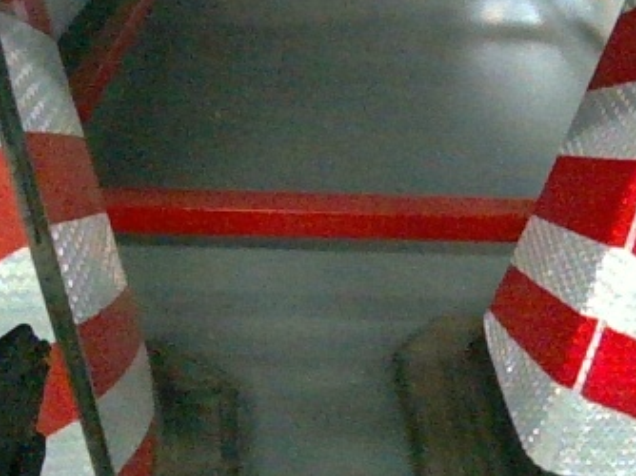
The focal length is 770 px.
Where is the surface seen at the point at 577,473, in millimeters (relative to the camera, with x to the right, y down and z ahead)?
(217, 196, 660)

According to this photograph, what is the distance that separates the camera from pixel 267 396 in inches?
31.20

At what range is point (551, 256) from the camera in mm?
670

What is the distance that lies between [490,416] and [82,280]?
0.441 meters

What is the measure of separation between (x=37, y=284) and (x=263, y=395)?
0.403 metres

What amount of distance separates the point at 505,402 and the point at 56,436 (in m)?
0.456

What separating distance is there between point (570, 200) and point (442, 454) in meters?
0.271

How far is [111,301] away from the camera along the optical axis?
0.550m

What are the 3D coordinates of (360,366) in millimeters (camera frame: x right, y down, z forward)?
(45, 135, 829)

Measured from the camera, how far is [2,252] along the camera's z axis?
427 millimetres

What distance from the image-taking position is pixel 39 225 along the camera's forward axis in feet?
1.370

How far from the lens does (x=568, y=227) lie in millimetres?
629

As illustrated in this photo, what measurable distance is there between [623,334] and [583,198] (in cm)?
10.7

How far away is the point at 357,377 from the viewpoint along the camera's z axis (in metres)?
0.816

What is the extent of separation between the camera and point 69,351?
1.483 ft

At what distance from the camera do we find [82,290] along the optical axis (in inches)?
19.10

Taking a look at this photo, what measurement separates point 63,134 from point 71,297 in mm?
102

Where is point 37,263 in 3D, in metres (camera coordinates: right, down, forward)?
(-0.155, 0.014, 0.425)
